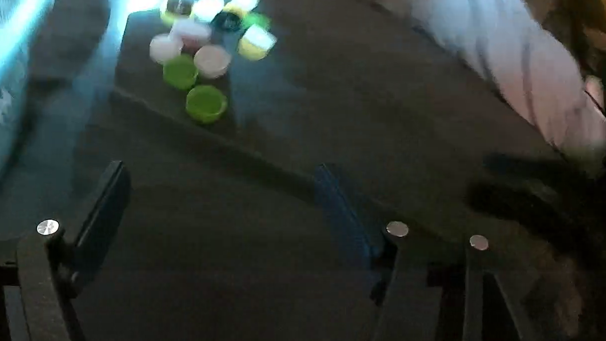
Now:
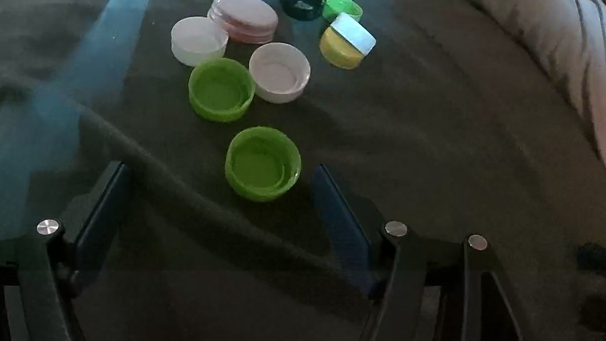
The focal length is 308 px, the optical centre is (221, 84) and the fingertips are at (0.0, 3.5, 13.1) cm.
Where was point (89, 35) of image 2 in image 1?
[78, 63]
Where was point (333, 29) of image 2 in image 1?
[245, 37]
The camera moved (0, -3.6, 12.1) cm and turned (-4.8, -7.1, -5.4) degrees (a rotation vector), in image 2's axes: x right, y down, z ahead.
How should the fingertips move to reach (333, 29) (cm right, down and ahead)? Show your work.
Same point in image 1: (245, 37)
Lens distortion: too large to triangulate
Depth by eye ≈ 17.7 cm
Right of the camera ≈ 6.8 cm
Down from the camera ≈ -3.4 cm
From the fingertips = (right, down, depth) − fingertips = (6.8, -3.4, 17.7) − (0.0, 3.5, 13.1) = (6.8, -6.9, 4.6) cm
Between the fingers? no
